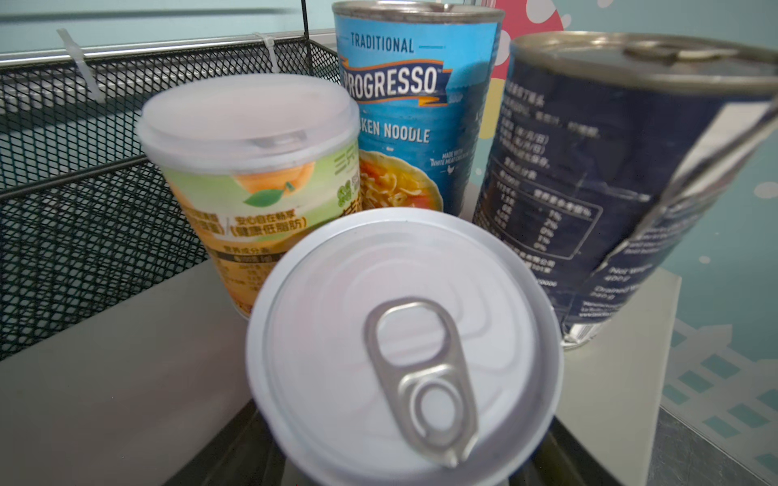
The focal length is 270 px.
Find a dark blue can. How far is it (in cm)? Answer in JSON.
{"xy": [633, 124], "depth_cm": 6.7}
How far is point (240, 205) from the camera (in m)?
0.09
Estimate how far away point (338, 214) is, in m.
0.11
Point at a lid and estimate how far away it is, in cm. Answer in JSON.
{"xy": [403, 270], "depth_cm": 7.8}
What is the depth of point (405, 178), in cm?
14.9
